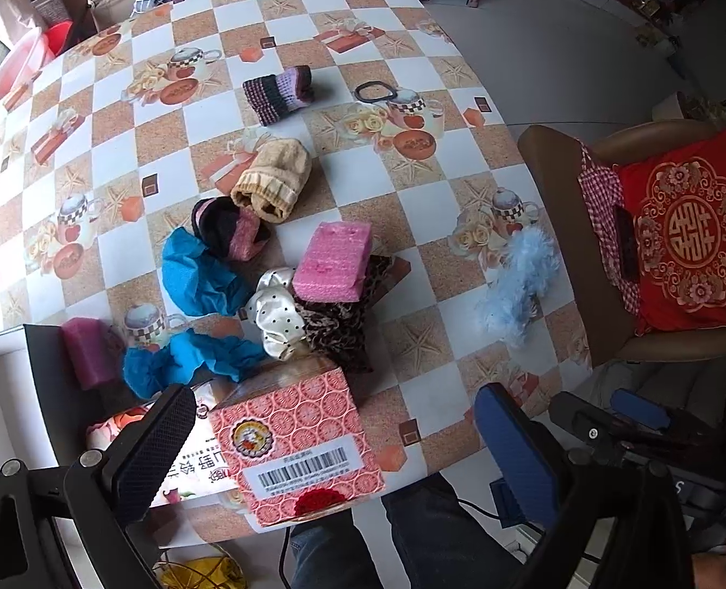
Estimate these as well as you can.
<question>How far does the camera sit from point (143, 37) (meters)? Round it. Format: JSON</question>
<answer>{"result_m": 0.30}</answer>
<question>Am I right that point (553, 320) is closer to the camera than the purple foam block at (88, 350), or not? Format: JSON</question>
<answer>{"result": false}</answer>
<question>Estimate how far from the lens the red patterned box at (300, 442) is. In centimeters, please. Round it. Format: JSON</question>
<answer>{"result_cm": 16}</answer>
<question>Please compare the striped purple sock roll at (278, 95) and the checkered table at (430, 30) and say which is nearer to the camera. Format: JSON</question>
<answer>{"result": "striped purple sock roll"}</answer>
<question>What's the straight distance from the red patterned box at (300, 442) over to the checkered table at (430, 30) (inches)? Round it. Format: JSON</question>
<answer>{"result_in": 22}</answer>
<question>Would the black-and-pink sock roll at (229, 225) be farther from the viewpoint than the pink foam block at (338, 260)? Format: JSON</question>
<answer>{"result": true}</answer>
